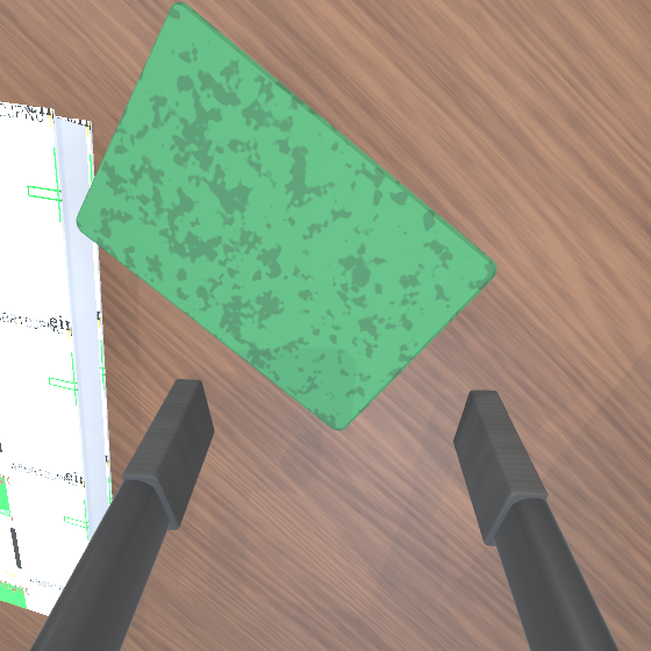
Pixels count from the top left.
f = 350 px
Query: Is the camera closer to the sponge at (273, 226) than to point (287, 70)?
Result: Yes.
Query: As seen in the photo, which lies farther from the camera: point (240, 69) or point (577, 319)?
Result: The farther one is point (577, 319).
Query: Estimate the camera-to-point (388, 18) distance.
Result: Roughly 104 mm from the viewpoint.
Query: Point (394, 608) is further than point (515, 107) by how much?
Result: Around 65 mm deeper.
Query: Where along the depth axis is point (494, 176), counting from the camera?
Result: Maybe 111 mm.
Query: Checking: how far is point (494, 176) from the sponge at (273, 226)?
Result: Estimated: 73 mm.
